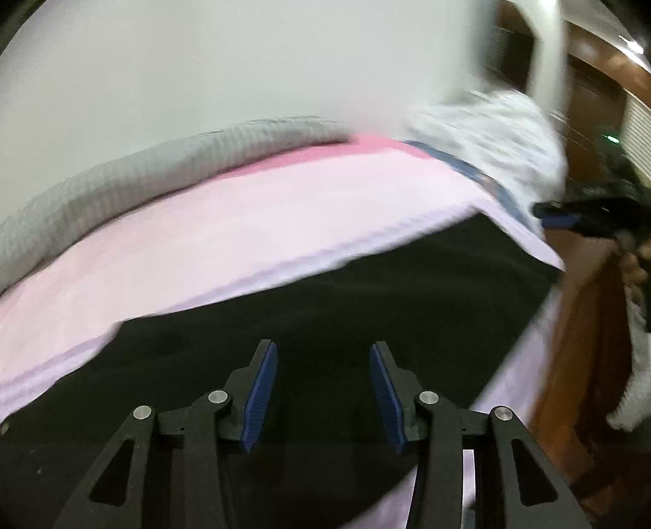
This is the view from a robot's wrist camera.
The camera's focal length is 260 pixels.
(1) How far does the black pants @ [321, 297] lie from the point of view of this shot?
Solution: about 266mm
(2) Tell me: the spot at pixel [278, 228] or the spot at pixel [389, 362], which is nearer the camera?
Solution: the spot at pixel [389, 362]
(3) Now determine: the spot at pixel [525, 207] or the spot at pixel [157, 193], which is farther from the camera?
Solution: the spot at pixel [525, 207]
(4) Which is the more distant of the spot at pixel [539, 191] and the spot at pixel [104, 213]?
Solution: the spot at pixel [539, 191]
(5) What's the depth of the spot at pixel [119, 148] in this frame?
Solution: about 383mm
